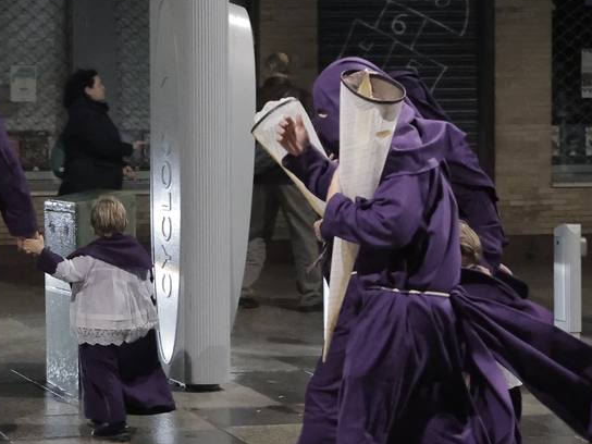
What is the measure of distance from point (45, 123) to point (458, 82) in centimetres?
391

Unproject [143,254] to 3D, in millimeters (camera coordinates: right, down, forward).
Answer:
(-723, 152, 8455)

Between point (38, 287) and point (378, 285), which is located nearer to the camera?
point (378, 285)

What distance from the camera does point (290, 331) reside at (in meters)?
12.1

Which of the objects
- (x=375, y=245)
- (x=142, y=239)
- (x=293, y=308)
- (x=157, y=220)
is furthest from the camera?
(x=142, y=239)

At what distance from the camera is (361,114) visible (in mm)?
5563

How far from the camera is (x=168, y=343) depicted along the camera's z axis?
31.6 ft

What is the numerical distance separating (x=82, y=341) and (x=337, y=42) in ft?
29.0

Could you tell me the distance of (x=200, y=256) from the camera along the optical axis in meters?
9.51

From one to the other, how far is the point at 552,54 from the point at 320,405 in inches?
449

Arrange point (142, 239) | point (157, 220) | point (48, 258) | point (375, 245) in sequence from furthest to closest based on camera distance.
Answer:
point (142, 239), point (157, 220), point (48, 258), point (375, 245)

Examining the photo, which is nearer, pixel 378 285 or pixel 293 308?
pixel 378 285

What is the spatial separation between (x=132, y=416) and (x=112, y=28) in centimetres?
801

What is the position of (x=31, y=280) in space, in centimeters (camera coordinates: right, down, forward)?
(-226, 50, 1519)

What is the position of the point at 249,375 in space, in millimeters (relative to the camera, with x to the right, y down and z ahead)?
(-263, 873, 10163)

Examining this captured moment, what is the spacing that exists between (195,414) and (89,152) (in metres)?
3.75

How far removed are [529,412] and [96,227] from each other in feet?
7.85

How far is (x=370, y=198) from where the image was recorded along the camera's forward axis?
559cm

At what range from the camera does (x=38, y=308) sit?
13190 mm

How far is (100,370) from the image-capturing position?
8.20 m

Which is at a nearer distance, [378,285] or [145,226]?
[378,285]

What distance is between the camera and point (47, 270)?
8.23 m

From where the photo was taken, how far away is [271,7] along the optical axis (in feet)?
53.4
